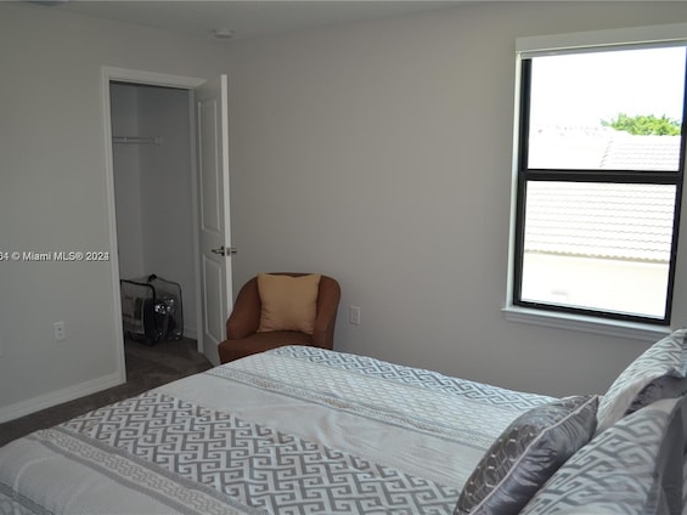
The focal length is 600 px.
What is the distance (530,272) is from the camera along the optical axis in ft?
11.3

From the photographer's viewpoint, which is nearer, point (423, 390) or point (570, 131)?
point (423, 390)

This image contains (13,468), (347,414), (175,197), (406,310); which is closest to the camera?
(13,468)

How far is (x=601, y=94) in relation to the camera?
3.10 metres

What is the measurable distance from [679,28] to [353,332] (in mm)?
2493

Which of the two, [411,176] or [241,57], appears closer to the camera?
[411,176]

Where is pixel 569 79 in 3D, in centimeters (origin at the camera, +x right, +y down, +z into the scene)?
(119, -94, 316)

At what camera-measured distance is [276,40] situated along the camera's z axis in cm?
409

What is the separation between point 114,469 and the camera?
1.61 metres

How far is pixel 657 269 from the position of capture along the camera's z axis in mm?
3047

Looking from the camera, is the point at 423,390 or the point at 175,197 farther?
the point at 175,197

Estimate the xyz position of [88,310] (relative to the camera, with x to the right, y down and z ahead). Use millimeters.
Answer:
(-1611, 334, 3793)

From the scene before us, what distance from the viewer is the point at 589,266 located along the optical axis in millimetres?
3265

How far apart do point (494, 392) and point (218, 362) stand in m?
2.49

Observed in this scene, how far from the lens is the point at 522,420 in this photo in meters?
1.38

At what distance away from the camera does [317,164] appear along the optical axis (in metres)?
4.01

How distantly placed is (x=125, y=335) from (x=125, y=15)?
8.43 ft

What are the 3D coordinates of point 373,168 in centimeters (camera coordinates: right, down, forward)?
(19, -56, 377)

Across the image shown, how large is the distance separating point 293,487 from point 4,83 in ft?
9.42

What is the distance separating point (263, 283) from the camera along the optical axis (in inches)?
153

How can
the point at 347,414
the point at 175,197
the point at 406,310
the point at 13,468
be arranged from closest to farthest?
the point at 13,468, the point at 347,414, the point at 406,310, the point at 175,197

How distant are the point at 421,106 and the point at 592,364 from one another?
1730mm

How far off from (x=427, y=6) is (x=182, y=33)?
68.6 inches
